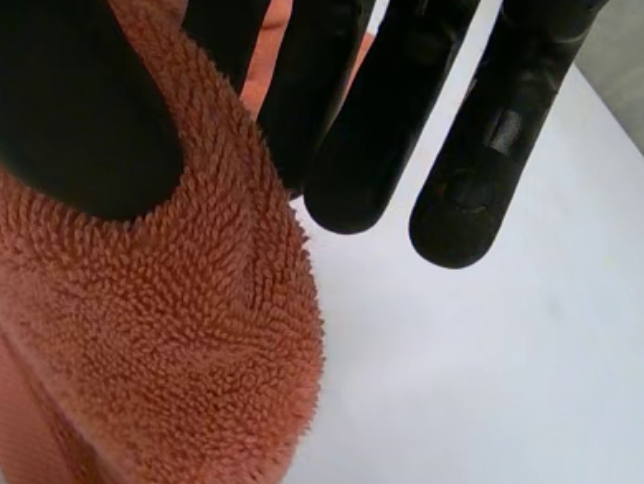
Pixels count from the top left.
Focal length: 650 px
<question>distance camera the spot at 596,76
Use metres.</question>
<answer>0.726 m</answer>
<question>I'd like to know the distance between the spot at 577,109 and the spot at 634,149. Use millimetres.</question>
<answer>82 mm</answer>
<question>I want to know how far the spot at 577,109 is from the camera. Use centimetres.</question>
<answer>66.5 cm</answer>
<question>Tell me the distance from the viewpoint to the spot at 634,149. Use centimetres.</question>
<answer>69.5 cm</answer>
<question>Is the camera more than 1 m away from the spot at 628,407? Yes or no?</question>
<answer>no</answer>
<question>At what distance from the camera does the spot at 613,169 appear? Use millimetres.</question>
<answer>636 mm</answer>
